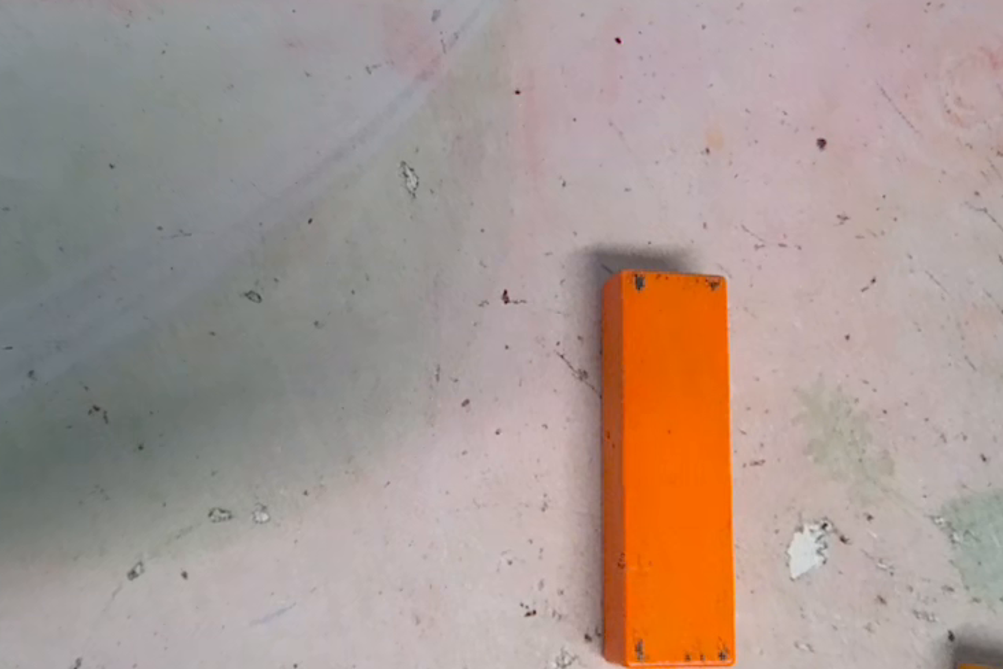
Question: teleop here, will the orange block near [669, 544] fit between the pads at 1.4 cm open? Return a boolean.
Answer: false

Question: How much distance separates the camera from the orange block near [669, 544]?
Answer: I'd estimate 21.7 cm.

